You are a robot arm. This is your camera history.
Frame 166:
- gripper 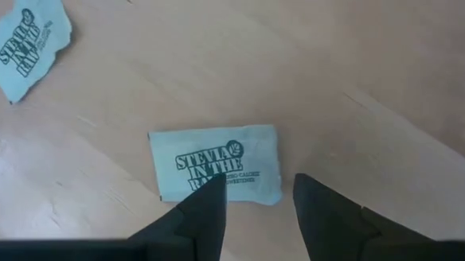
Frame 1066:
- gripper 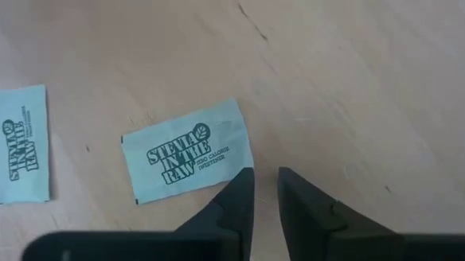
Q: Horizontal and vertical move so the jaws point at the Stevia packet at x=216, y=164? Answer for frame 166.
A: 2 cm left, 1 cm up.
